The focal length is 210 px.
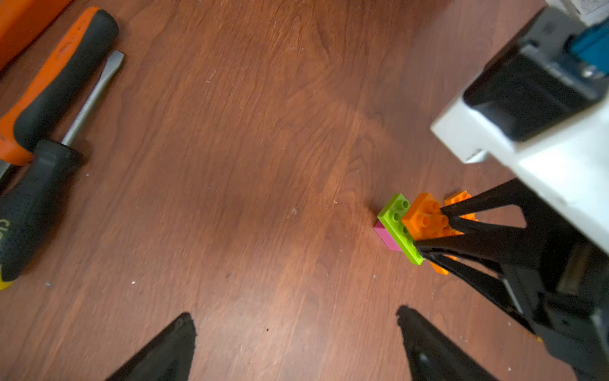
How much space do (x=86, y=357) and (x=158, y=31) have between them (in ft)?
0.763

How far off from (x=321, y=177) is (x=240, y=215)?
86 mm

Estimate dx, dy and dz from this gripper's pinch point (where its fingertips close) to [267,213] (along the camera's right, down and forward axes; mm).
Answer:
(-29, -36, 99)

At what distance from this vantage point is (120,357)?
15.1cm

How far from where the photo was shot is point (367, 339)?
8.69 inches

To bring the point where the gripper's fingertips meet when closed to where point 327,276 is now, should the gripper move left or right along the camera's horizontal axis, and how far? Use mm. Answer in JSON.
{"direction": "right", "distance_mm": 27}

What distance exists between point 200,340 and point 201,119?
169mm

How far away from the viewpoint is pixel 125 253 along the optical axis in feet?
0.513

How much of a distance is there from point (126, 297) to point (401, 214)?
0.237m

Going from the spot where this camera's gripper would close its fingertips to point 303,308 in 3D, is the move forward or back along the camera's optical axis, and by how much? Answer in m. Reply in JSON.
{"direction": "forward", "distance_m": 0.105}

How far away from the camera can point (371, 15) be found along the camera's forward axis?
0.831 ft

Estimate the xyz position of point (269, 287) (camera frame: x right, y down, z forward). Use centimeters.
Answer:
(-2.7, 7.6, 19.1)

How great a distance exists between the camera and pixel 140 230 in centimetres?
16.0

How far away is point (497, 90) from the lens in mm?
92

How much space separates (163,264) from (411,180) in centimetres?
26.3

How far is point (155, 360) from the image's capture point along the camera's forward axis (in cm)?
6.7

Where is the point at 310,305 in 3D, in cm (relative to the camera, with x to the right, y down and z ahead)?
(1.0, 9.7, 20.3)

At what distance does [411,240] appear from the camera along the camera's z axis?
0.204 meters

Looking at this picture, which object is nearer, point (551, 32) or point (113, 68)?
point (551, 32)

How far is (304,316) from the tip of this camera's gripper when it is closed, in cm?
11.8

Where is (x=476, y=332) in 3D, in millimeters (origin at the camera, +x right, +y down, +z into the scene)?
(228, 164, 274)

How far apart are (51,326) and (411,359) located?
0.217 meters

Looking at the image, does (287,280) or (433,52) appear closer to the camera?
(287,280)

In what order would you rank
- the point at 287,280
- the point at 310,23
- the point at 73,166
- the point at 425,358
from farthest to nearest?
the point at 310,23, the point at 287,280, the point at 73,166, the point at 425,358

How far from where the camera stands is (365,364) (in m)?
0.218

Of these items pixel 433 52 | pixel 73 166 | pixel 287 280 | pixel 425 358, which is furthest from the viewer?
pixel 433 52

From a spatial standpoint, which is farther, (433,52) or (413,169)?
(433,52)
